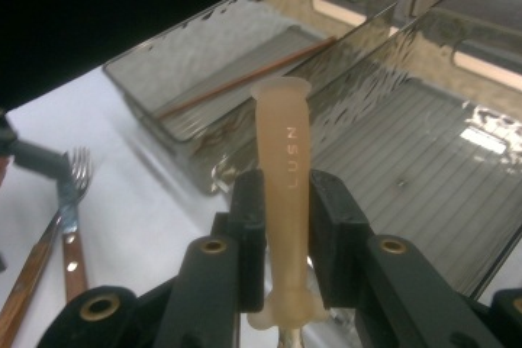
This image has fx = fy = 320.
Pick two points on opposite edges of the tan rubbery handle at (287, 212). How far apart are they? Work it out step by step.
True size ≈ 7.3 cm
Edges: (287, 77), (287, 328)
Size in pixels = 328 − 77 = 251 px
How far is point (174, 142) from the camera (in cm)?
23.3
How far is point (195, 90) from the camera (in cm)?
38.1
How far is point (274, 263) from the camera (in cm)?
8.5
